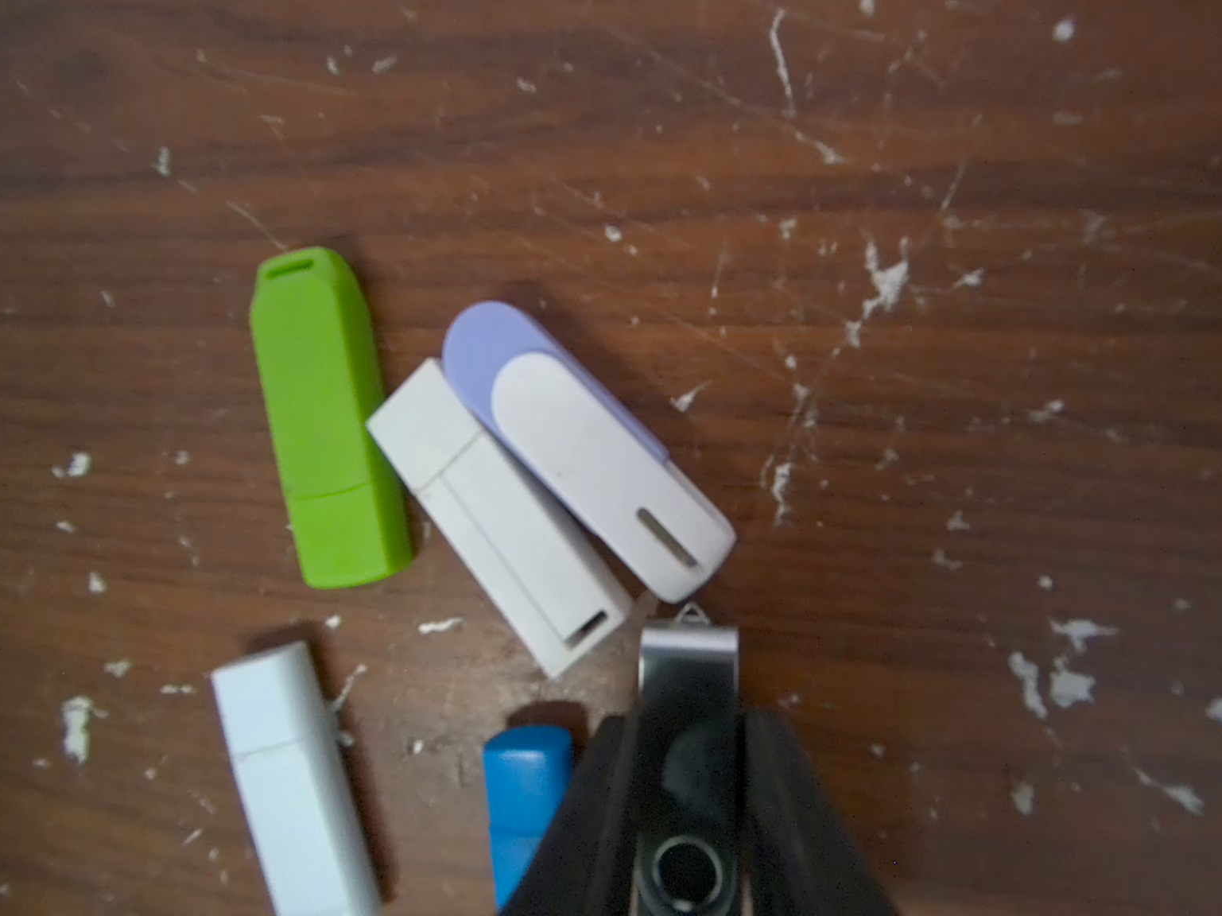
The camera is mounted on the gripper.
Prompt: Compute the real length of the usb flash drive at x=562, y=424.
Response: Maybe 6.3 cm.

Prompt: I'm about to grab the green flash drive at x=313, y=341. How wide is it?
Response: I'd say 2.1 cm.

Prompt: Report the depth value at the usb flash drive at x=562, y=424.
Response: Its depth is about 9.4 cm.

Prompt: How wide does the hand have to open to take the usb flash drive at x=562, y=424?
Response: The usb flash drive at x=562, y=424: about 1.9 cm.

